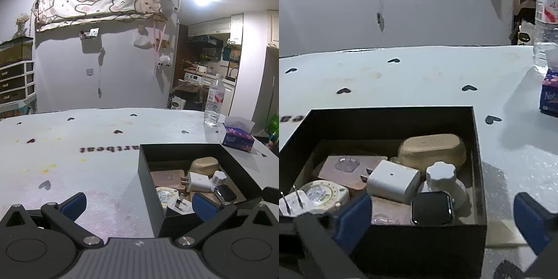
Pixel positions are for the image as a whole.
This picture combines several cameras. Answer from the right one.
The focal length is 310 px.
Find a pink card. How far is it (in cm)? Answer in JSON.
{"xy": [350, 167], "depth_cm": 33.0}
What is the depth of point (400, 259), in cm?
21.4
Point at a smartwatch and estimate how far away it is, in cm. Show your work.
Position in the image: (432, 208)
Edge pixels: (411, 209), (453, 207)
Span in pixels = √((453 - 411)² + (209 - 207)²) = 42 px
Physical span ≈ 3.6 cm
Depth = focal length · physical span / span in pixels = 310 · 3.6 / 42 = 26.6 cm
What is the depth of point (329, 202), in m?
0.282
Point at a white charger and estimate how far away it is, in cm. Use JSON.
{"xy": [393, 180], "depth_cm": 29.4}
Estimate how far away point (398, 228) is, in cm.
19.7
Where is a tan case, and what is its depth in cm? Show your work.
Position in the image: (432, 151)
Edge pixels: (396, 157), (466, 148)
Span in pixels = √((466 - 396)² + (157 - 148)²) = 71 px
Physical span ≈ 7.5 cm
Depth = focal length · physical span / span in pixels = 310 · 7.5 / 71 = 32.7 cm
